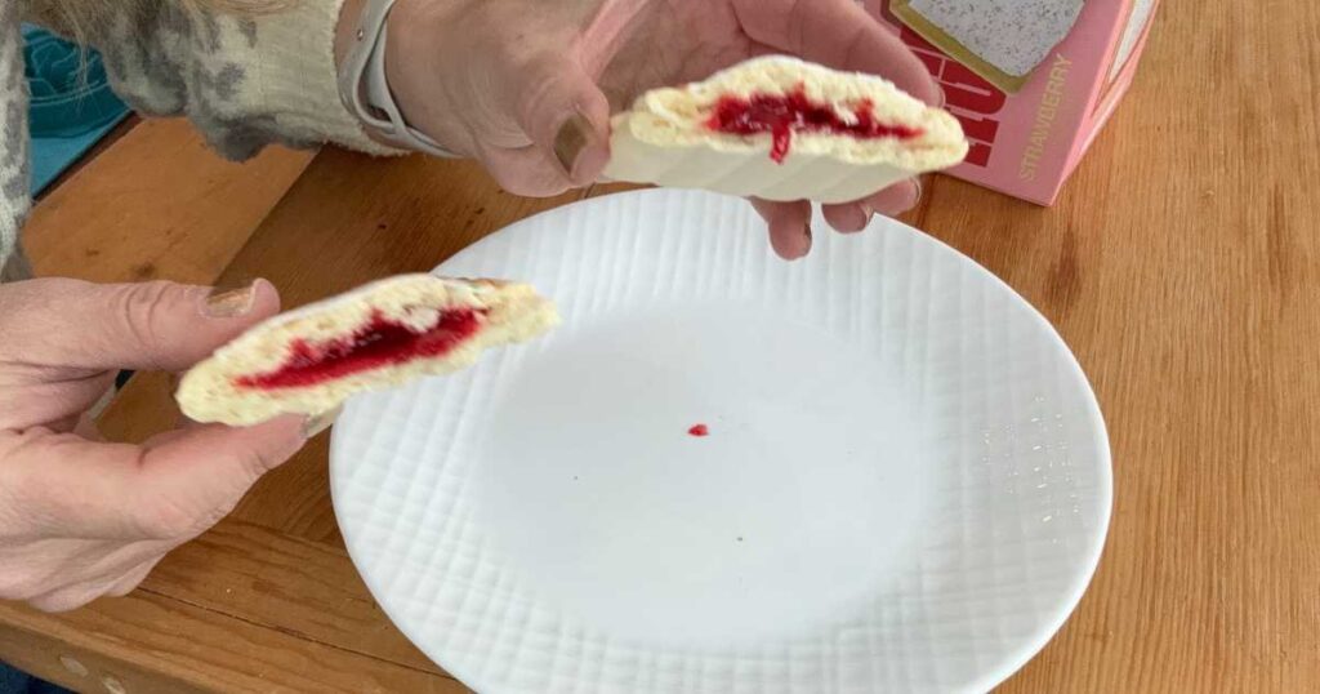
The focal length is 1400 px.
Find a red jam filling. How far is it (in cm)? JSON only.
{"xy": [366, 351], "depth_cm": 31.4}
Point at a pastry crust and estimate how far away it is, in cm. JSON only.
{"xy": [339, 323], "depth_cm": 30.7}
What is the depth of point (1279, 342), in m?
0.407
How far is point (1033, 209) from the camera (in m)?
0.447
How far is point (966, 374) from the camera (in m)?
0.396
